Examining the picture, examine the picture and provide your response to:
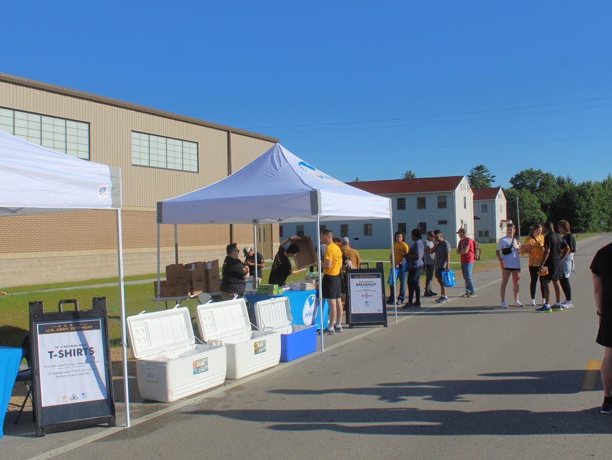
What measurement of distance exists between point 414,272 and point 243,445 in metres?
8.94

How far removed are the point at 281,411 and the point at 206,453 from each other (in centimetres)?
121

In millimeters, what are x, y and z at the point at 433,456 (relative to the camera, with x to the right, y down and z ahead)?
(1024, 1816, 4390)

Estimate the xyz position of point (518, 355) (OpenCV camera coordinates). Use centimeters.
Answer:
(304, 179, 783)

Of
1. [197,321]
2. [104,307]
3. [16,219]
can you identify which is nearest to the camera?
[104,307]

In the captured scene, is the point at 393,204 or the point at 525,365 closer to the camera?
the point at 525,365

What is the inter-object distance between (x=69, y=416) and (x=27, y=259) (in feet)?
59.2

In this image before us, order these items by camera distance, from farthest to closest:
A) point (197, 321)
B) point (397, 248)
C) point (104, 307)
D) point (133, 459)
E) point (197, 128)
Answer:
point (197, 128) → point (397, 248) → point (197, 321) → point (104, 307) → point (133, 459)

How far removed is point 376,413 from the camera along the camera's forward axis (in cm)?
548

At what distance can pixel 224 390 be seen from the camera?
259 inches

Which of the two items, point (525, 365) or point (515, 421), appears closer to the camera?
point (515, 421)

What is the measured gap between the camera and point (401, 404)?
5.74 meters

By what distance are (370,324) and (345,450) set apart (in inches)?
243

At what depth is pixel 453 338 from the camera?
362 inches

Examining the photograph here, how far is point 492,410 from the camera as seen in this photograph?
5.51m

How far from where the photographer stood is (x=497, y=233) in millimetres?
71225

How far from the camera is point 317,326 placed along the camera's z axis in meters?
9.18

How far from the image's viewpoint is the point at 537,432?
485 cm

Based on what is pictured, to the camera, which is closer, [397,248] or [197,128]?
[397,248]

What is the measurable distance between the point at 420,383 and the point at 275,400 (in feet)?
5.75

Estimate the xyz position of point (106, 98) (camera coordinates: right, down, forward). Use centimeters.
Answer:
(-884, -579, 2387)

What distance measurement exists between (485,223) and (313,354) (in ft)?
223

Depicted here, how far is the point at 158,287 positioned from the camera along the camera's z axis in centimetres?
1065
